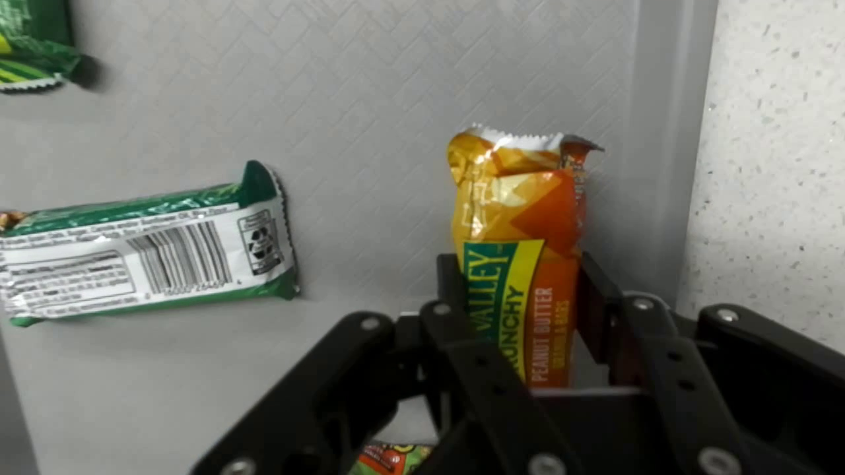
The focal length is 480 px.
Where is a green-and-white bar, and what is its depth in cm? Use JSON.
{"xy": [158, 254], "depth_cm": 17.7}
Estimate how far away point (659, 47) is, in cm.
17.1
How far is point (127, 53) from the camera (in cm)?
18.1
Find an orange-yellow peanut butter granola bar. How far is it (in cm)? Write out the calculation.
Pixel: (512, 205)
Opposite edges: (455, 246), (579, 265)
Size in the image = √((579 − 455)² + (265 − 246)²) = 125 px
True size ≈ 3.8 cm
Depth = focal length × true size / size in the image = 480 × 3.8 / 125 = 14.6 cm
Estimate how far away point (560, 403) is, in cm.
9.1
